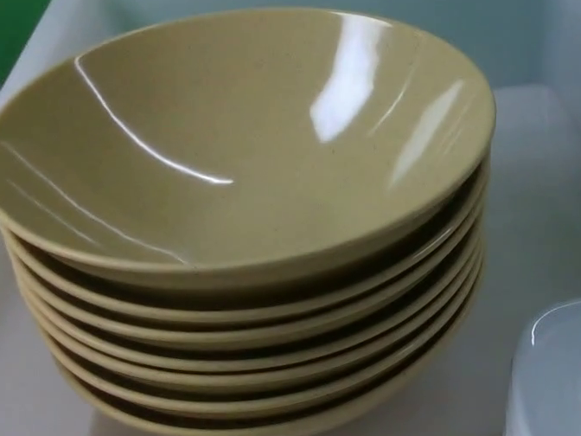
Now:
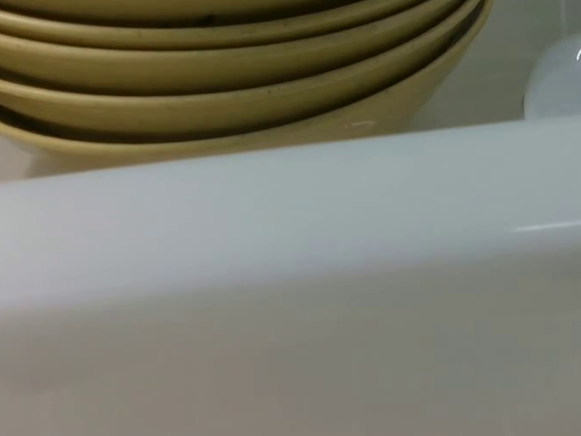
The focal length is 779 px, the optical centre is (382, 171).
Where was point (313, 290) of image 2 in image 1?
out of view
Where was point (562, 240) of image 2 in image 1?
out of view
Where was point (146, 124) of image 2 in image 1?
[219, 418]
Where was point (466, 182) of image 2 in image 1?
out of view
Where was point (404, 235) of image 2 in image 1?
out of view
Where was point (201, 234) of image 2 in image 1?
out of view
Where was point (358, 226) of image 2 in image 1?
out of view
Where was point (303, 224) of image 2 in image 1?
out of view
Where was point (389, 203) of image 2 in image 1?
out of view
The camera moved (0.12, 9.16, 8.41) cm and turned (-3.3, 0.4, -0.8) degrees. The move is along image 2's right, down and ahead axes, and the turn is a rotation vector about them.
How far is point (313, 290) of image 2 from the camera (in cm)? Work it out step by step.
Same point in image 1: out of view, so can't triangulate
Depth ~ 12.8 cm
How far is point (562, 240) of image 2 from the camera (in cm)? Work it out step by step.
Same point in image 1: out of view, so can't triangulate
Depth ~ 12.6 cm
